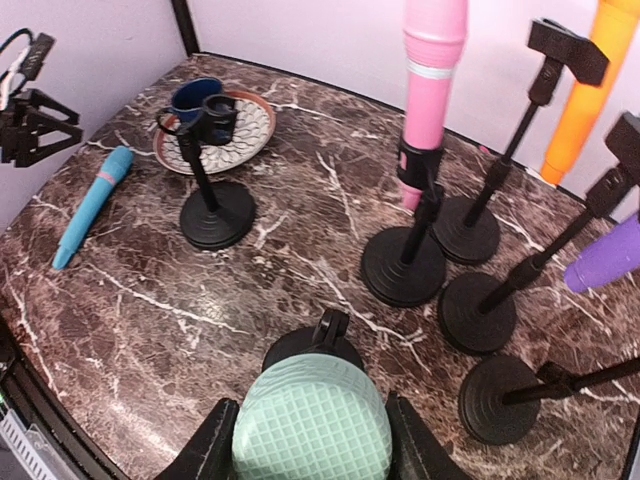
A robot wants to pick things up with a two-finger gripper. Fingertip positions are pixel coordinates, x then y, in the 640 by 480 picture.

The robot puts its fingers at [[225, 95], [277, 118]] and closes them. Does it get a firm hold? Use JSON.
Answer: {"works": false, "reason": "misses"}

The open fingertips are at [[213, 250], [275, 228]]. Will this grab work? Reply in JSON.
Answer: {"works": false, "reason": "slips"}

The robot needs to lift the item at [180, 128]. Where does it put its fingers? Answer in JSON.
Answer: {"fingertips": [[168, 140], [244, 109]]}

